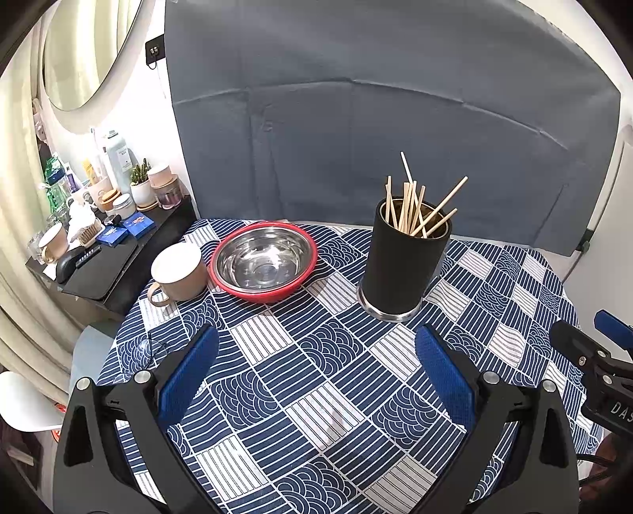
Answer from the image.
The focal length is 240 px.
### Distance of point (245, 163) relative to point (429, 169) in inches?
Straight line: 15.0 in.

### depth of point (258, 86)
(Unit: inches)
The camera is 14.1 in from point (258, 86).

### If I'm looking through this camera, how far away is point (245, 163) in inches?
Roughly 18.7 in.

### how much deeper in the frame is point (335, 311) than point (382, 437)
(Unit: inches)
Roughly 5.8 in.

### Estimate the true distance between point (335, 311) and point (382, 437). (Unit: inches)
Around 8.3 in.

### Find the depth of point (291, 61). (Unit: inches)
It's 12.6 in away.

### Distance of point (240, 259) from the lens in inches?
About 17.0 in from the camera.

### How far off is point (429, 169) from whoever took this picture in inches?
I'd estimate 16.8 in.

